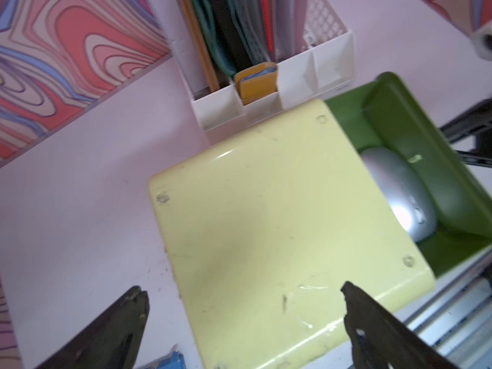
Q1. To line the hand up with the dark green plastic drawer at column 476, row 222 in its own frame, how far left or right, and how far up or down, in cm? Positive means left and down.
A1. [-24.4, 4.4]

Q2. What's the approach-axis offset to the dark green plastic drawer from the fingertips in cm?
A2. 11.1

